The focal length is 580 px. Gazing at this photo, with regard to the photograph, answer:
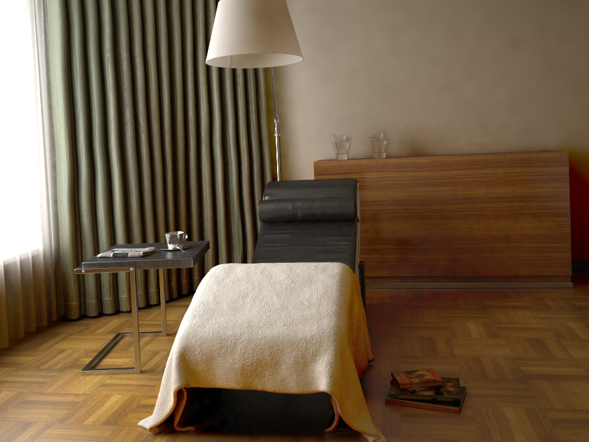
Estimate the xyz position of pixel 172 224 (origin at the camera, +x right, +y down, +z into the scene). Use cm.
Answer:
(-82, 2, 394)

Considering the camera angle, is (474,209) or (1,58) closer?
(1,58)

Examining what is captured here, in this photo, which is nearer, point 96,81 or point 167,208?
point 96,81

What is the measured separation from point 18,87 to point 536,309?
10.5 feet

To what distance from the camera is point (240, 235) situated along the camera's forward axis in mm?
4219

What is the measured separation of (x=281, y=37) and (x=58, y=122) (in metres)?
1.71

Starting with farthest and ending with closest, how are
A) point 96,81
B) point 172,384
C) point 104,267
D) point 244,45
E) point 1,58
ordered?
point 96,81 → point 1,58 → point 104,267 → point 244,45 → point 172,384

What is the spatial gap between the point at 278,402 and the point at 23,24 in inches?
97.9

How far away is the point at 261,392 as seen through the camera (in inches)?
97.5

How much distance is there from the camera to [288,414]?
2.28m

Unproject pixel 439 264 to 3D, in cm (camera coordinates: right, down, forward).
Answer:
(98, 29, 400)

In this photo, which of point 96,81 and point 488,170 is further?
point 488,170

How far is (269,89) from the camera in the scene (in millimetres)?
4469

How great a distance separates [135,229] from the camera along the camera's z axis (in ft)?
12.3

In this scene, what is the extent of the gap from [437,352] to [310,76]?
2.40 meters

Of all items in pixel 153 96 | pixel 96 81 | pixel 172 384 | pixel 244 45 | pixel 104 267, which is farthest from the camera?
pixel 153 96

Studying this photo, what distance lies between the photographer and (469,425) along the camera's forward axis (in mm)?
2134

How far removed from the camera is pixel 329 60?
437 centimetres

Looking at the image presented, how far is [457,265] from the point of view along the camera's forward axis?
13.1 feet

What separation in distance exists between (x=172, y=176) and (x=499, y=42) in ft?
8.32

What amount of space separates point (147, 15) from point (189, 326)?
2380mm

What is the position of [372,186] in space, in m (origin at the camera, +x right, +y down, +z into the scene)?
(0.54, -0.24, 4.00)

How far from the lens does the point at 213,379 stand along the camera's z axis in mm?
2080
